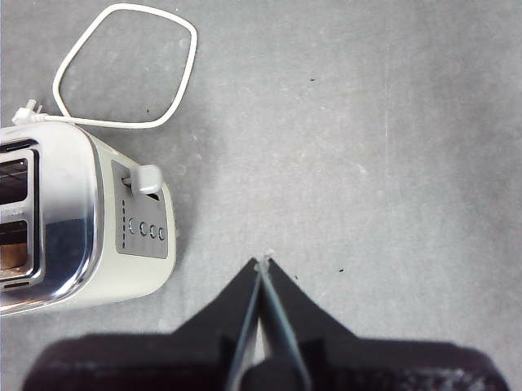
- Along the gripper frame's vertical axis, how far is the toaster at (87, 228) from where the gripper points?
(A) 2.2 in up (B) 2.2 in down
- B
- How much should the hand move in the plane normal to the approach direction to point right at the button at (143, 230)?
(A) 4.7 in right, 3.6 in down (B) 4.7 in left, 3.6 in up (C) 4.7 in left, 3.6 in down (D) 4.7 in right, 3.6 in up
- C
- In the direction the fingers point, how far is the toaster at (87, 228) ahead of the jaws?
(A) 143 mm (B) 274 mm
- A
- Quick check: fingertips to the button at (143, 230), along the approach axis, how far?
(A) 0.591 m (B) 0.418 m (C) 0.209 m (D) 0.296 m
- C
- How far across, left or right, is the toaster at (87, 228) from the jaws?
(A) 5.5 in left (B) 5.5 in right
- A
